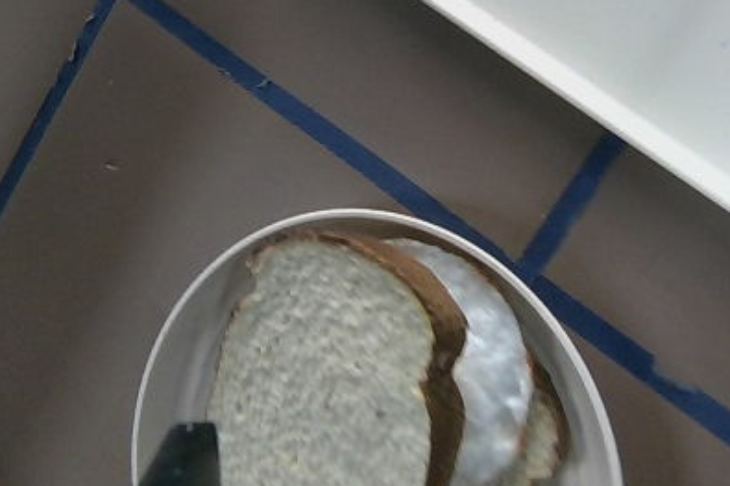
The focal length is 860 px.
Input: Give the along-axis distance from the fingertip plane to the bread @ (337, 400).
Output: 13.1 cm
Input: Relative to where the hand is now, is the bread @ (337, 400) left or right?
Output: Left
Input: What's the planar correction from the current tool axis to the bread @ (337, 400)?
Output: Left: 3.8 cm and down: 5.1 cm
